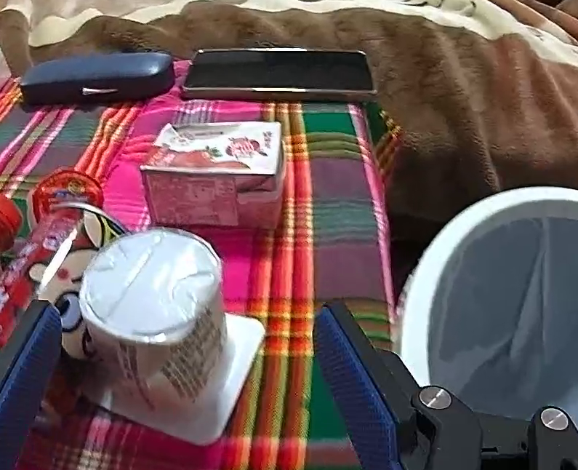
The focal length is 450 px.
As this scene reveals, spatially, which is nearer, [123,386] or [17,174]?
[123,386]

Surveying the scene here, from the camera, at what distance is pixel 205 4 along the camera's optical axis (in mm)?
562

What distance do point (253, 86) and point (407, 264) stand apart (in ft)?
1.20

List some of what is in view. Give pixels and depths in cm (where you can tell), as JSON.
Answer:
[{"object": "upturned white yogurt cup", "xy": [157, 317], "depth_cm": 12.9}, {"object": "dark glasses case", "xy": [95, 78]}, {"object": "brown blanket", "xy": [411, 4]}, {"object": "phone", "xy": [278, 74], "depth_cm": 35.2}, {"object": "pink carton", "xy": [216, 172], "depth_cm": 21.6}]

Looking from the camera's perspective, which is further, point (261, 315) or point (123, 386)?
point (261, 315)

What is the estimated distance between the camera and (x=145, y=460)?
149 millimetres

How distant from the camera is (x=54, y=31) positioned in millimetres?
616

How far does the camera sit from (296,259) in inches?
8.87

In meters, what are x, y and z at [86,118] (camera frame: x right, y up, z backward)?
(-0.161, 0.095, -0.327)

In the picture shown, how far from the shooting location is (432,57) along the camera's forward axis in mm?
536

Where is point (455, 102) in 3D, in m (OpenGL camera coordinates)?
(0.219, 0.159, -0.527)

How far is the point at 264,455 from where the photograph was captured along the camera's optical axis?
154mm

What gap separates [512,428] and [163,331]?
98 mm

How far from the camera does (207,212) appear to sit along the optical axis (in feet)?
0.76

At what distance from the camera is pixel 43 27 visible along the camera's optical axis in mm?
636

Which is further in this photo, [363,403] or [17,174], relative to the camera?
[17,174]

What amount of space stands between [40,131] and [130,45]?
0.24 m

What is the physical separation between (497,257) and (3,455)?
26.8 centimetres
